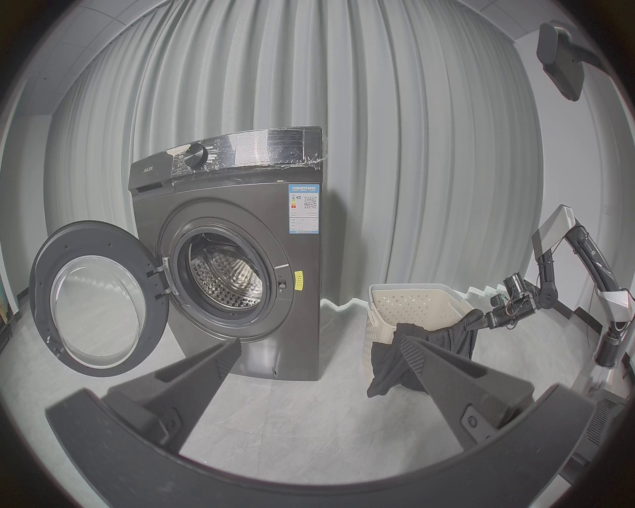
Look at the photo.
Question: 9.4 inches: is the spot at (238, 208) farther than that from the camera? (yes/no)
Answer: Yes

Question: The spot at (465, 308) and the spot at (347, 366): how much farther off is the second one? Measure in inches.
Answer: 6.5 inches

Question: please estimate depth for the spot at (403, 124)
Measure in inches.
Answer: 29.8 inches

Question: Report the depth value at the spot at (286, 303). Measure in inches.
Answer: 18.0 inches

